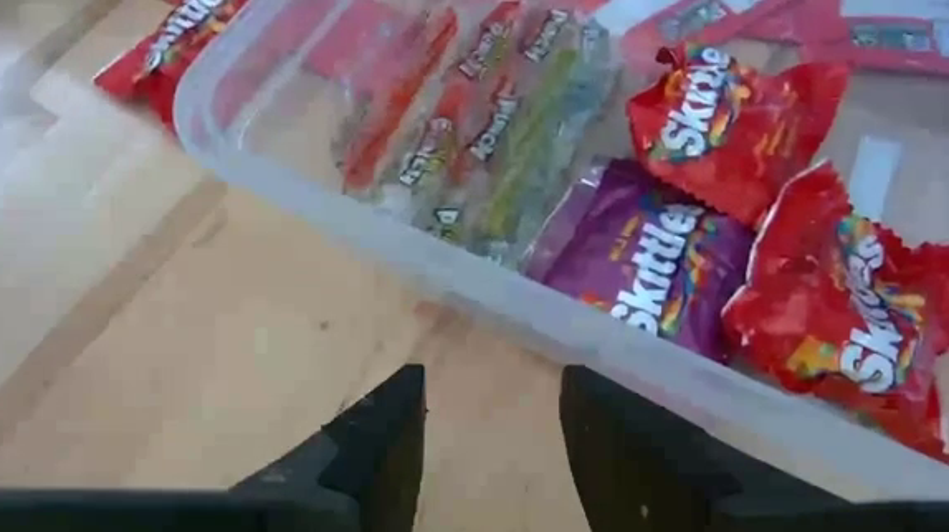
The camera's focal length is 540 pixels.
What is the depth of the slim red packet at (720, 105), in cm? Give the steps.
Physical size ≈ 5.4 cm
Opposite edges: (665, 75), (812, 155)
Size in pixels = √((812 − 665)² + (155 − 75)²) = 167 px
Depth = focal length × physical size / size in pixels = 540 × 5.4 / 167 = 17.5 cm
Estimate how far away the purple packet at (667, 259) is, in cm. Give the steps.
Physical size ≈ 5.7 cm
Opposite edges: (560, 208), (735, 292)
Size in pixels = √((735 − 560)² + (292 − 208)²) = 194 px
Depth = focal length × physical size / size in pixels = 540 × 5.7 / 194 = 15.9 cm
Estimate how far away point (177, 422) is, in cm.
17.1
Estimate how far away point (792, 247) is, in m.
0.154
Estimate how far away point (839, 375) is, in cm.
14.1
